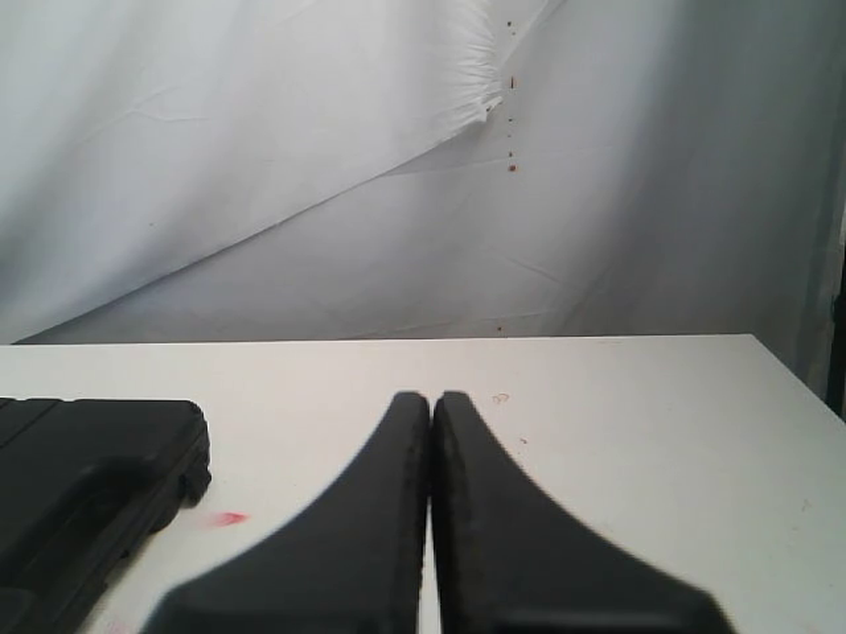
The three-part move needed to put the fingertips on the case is 21.2 centimeters left, 18.2 centimeters down and 24.5 centimeters forward.
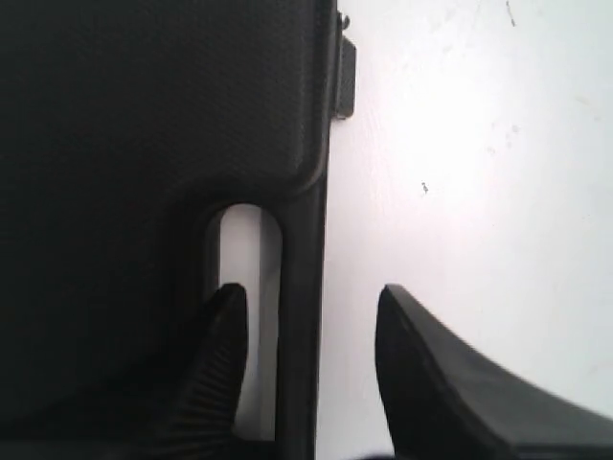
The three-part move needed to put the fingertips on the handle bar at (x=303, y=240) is 0.2 centimeters left, 1.2 centimeters up and 3.8 centimeters forward.
